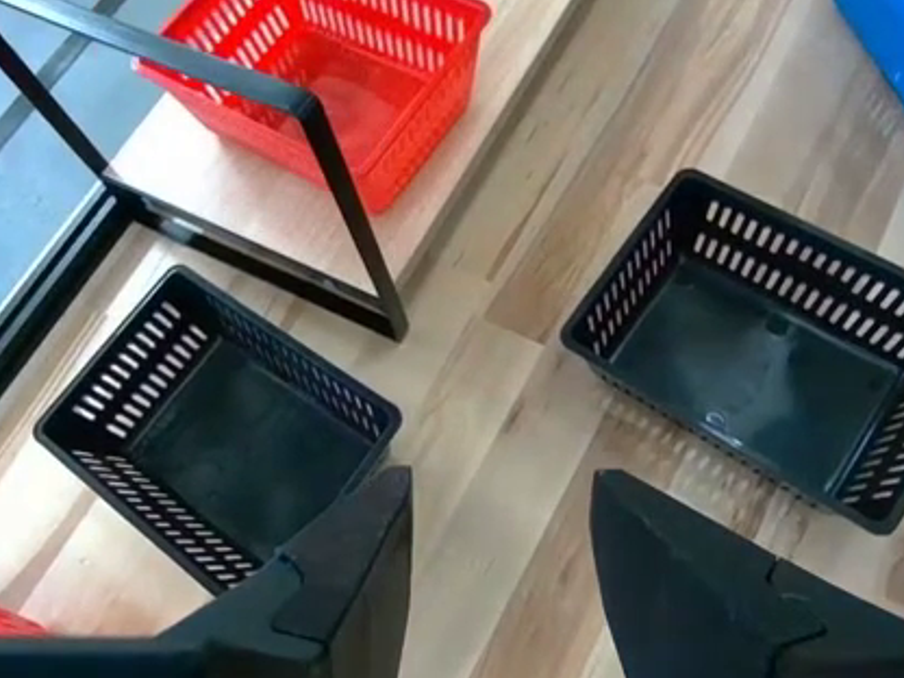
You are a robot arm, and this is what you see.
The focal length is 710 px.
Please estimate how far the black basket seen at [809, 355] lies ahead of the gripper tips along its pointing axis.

Still 24.8 centimetres.

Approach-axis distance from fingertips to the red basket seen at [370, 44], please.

About 36.3 centimetres, forward only.

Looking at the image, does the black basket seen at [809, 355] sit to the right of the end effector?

Yes

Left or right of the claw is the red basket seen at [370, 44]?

Left, that's it.

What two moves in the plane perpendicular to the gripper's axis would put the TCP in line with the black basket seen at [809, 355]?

The gripper should go 17.4 centimetres right and 5.6 centimetres down.

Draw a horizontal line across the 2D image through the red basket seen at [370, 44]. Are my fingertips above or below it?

The fingertips appear below the red basket seen at [370, 44] in the 2D image.

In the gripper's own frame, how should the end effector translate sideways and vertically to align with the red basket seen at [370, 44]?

To line the gripper up with the red basket seen at [370, 44] in its own frame, it should move 5.9 centimetres left and 10.1 centimetres up.

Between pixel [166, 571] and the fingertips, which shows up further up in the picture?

In the picture, the fingertips appear further up.

